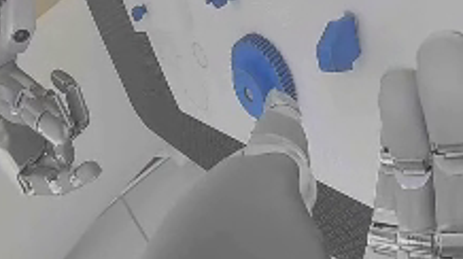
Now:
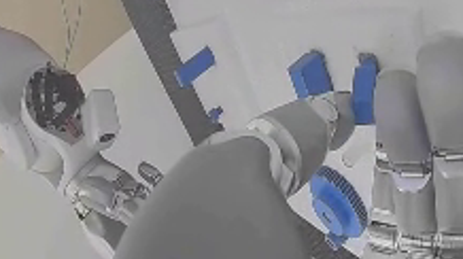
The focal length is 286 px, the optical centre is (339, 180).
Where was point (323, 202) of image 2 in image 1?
[246, 73]
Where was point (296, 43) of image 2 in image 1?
out of view
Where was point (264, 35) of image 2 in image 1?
out of view
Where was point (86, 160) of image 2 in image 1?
out of view
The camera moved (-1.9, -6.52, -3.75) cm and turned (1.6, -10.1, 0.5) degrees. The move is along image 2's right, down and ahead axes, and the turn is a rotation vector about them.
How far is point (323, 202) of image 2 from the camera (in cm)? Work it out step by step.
Match in image 1: (246, 73)
Lens distortion: too large to triangulate
Depth by eye ≈ 22.9 cm
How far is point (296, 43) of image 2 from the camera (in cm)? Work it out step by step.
Match in image 1: out of view, so can't triangulate
Depth by eye ≈ 16.8 cm
